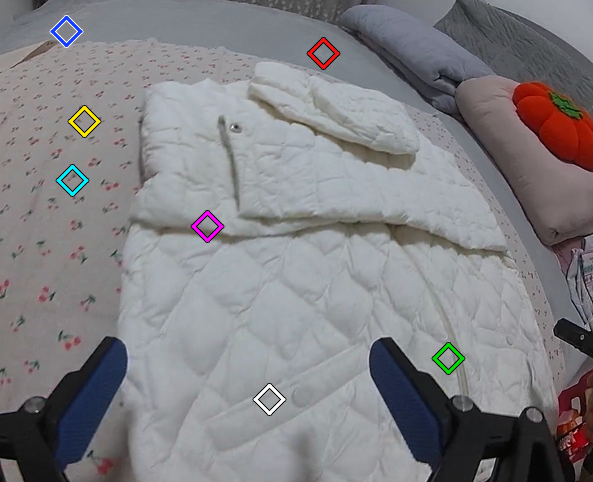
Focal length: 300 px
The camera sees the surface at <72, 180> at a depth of 224 millimeters.
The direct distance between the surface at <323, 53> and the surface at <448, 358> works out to 854 millimeters.
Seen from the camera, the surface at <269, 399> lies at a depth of 167 millimeters.
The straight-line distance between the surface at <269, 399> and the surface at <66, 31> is 891 millimeters.
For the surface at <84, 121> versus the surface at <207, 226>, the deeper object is the surface at <84, 121>.
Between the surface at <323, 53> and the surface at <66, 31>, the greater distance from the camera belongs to the surface at <323, 53>.
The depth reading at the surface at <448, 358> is 211 millimeters.
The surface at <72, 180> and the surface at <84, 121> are 109 millimeters apart.
